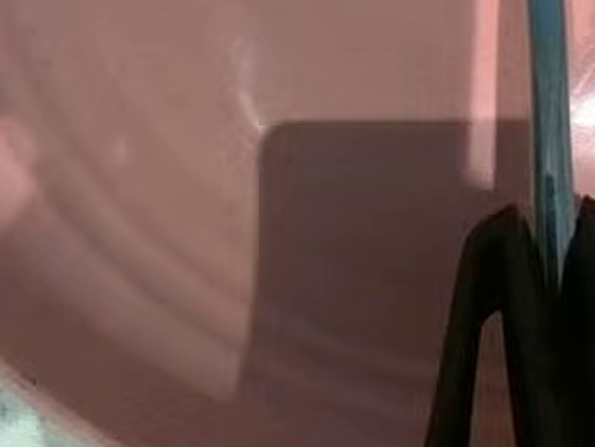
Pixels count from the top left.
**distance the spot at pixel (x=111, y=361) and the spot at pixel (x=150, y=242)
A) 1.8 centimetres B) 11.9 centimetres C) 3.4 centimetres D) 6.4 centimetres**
A

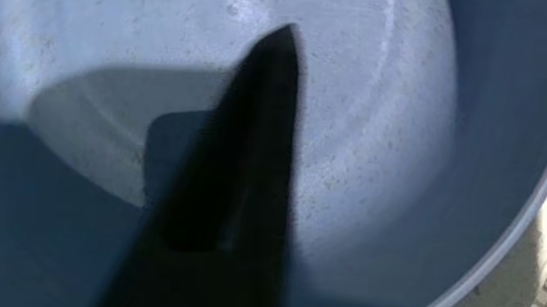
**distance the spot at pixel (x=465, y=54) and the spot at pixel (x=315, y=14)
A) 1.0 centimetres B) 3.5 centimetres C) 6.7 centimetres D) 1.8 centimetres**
B

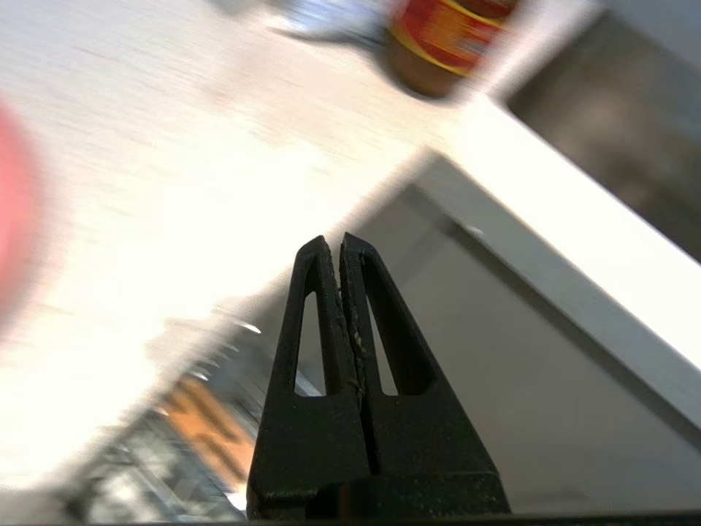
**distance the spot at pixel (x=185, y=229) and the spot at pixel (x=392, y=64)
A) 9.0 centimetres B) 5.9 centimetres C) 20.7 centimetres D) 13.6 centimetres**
C

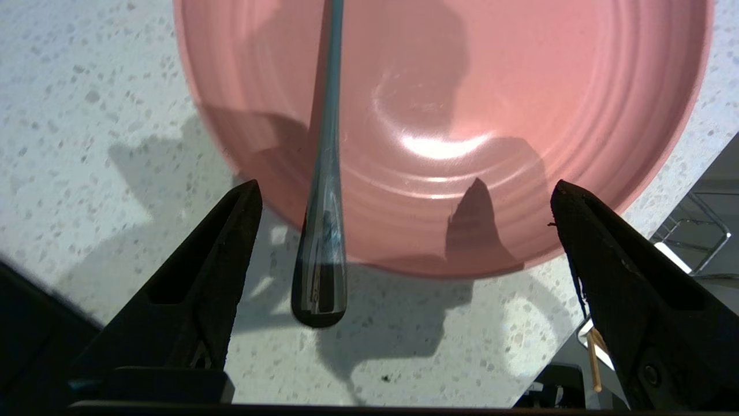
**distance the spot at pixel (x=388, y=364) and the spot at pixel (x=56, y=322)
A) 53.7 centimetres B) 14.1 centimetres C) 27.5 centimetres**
B

